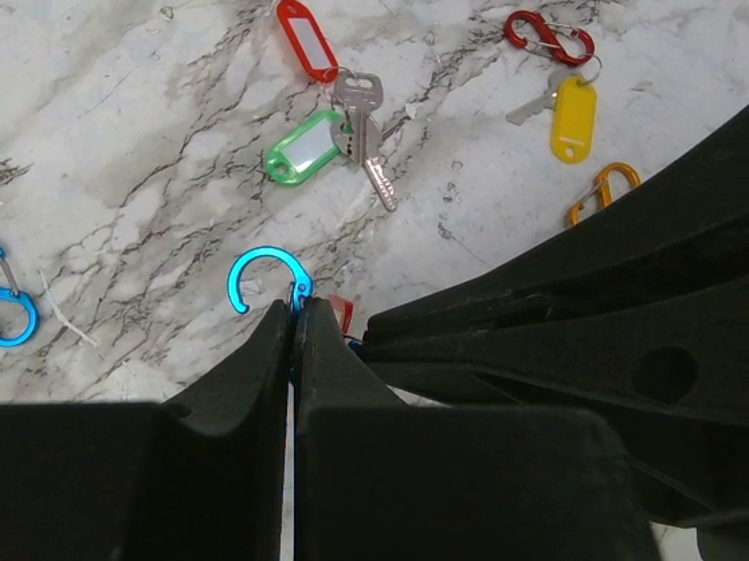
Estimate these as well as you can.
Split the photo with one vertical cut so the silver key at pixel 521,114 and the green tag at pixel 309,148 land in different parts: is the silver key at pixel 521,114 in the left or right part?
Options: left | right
right
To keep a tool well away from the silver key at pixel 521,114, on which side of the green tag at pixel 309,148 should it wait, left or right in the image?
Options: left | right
left
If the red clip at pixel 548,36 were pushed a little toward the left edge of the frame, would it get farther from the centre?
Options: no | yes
no
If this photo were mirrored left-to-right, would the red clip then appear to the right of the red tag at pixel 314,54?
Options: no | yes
no
